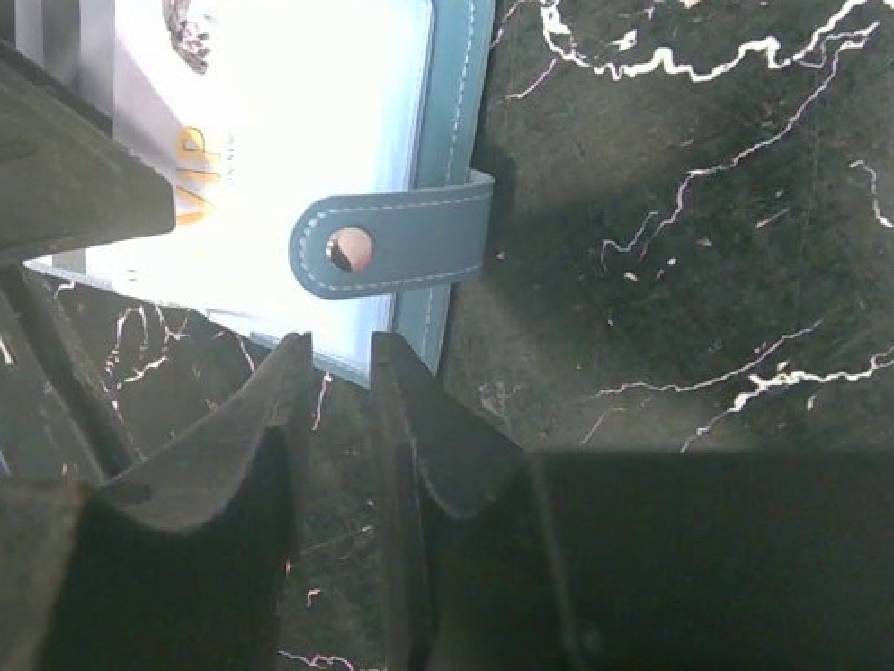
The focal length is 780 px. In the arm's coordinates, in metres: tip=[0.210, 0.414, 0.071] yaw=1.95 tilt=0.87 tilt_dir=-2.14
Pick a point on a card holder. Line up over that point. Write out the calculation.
Card holder: pixel (420, 216)
Going straight down, the gripper lands at: (425, 288)
Error right in the picture: about 0.010 m
Error up in the picture: about 0.021 m
Picture right, in the arm's axes = (cos(yaw), sin(yaw)) = (cos(1.95), sin(1.95)) = (-0.370, 0.929)
Picture up, in the arm's axes = (-sin(yaw), cos(yaw)) = (-0.929, -0.370)
Move = error right * picture right + error up * picture up = 0.010 * (-0.370, 0.929) + 0.021 * (-0.929, -0.370) = (-0.023, 0.002) m
Goal = tip + move = (0.210, 0.414) + (-0.023, 0.002) = (0.187, 0.416) m
Distance to move = sqrt((-0.023)^2 + 0.002^2) = 0.023 m
Lined up before moving (within 0.02 m)? 0.023 >= 0.02, so no
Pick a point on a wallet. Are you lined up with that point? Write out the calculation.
Wallet: pixel (283, 76)
Going straight down, the gripper lands at: (425, 288)
Error right in the picture: about -0.033 m
Error up in the picture: about 0.050 m
Picture right, in the arm's axes = (cos(yaw), sin(yaw)) = (cos(1.95), sin(1.95)) = (-0.370, 0.929)
Picture up, in the arm's axes = (-sin(yaw), cos(yaw)) = (-0.929, -0.370)
Move = error right * picture right + error up * picture up = -0.033 * (-0.370, 0.929) + 0.050 * (-0.929, -0.370) = (-0.034, -0.049) m
Goal = tip + move = (0.210, 0.414) + (-0.034, -0.049) = (0.176, 0.365) m
Distance to move = sqrt((-0.034)^2 + (-0.049)^2) = 0.060 m
Lined up (within 0.02 m)? 0.060 >= 0.02, so no
